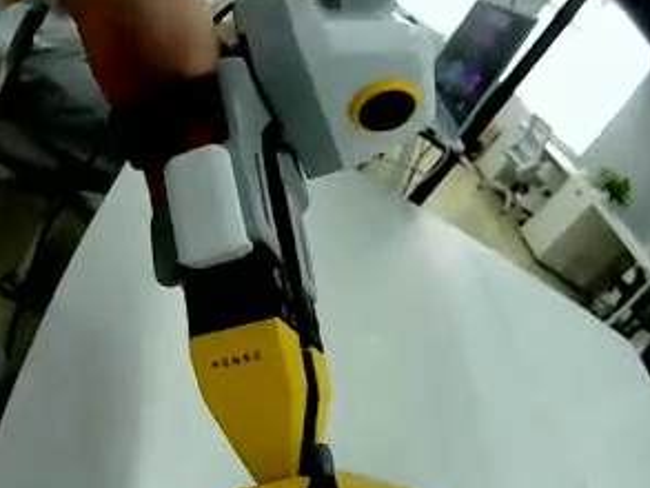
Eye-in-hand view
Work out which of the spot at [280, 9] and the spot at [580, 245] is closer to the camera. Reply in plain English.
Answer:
The spot at [280, 9], it seems.
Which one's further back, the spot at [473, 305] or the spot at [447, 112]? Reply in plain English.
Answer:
The farther one is the spot at [447, 112].
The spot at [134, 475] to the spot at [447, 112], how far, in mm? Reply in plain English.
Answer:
It comes to 764mm.
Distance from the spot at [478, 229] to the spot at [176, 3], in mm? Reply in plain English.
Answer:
Close to 3628mm.
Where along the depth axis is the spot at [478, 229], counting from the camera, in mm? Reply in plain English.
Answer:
That's 3557mm.
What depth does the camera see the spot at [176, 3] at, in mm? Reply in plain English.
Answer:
Approximately 153mm.
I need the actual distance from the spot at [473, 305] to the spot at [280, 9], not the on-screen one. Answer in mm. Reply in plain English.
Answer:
roughly 535mm
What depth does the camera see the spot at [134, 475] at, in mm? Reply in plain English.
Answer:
It's roughly 215mm from the lens.
